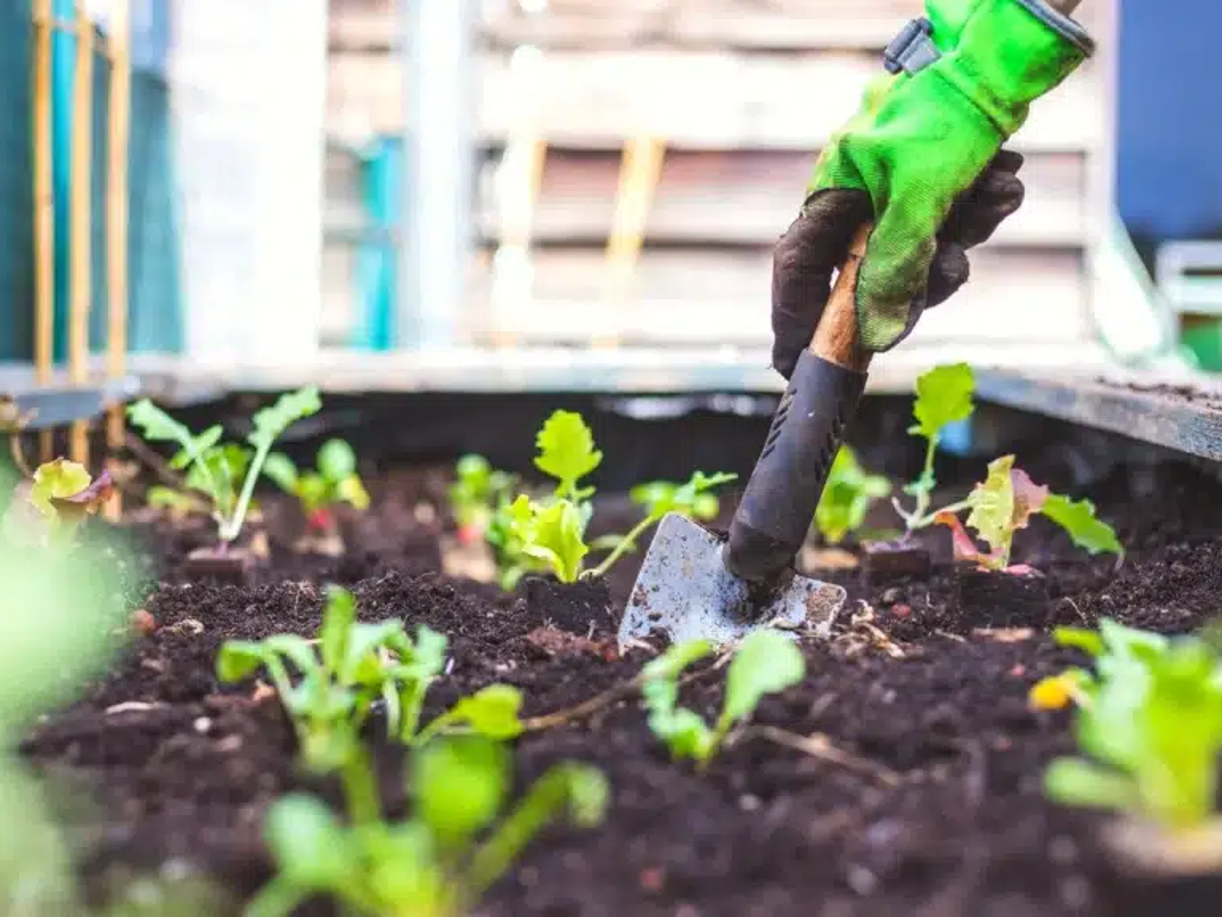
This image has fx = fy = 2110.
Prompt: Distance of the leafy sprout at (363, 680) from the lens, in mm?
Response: 792

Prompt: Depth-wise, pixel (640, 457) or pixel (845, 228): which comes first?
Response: pixel (845, 228)

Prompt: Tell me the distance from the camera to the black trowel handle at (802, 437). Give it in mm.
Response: 926

